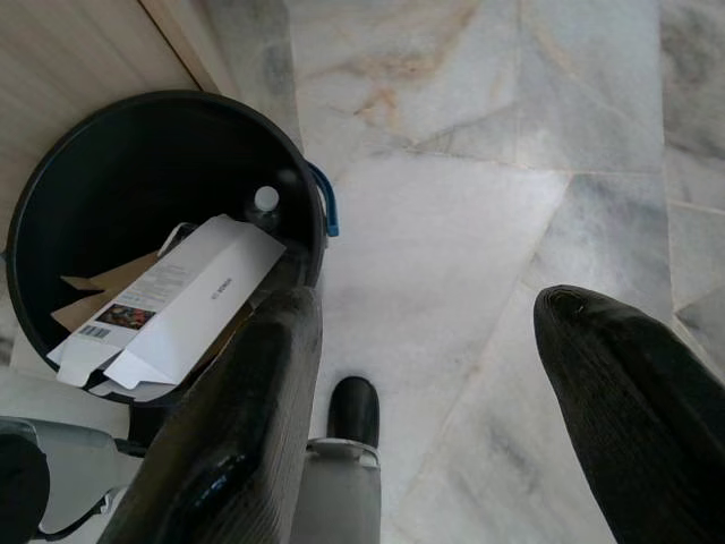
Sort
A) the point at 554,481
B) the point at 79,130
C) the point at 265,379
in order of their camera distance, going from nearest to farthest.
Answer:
the point at 265,379 → the point at 79,130 → the point at 554,481

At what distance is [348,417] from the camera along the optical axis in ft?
2.049

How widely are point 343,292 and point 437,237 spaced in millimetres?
165

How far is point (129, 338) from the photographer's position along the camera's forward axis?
1.438ft

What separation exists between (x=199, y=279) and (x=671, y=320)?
2.189 ft

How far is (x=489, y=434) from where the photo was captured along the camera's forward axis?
0.657 m

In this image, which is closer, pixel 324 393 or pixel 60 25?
pixel 60 25

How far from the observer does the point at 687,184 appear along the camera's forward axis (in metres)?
0.705

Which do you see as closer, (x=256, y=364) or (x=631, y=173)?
(x=256, y=364)

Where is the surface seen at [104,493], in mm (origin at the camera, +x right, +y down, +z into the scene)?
(-213, 187, 379)

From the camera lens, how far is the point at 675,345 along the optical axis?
67 millimetres

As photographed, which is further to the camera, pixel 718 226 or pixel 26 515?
pixel 718 226

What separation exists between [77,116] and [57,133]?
32 millimetres

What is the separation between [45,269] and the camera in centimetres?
45.6

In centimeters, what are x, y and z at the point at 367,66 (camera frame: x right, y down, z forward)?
(1.0, -32.5, 74.1)

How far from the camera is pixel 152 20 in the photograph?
1.288 ft

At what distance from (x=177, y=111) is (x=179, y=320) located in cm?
21.1

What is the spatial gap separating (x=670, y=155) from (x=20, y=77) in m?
0.834

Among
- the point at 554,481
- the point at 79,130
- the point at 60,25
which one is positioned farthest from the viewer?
the point at 554,481

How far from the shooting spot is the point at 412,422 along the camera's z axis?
2.166 ft

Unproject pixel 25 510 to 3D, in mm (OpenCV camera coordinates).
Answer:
(-216, 156, 295)

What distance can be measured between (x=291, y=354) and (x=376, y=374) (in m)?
0.619

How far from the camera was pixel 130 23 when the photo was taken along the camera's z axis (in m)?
0.381
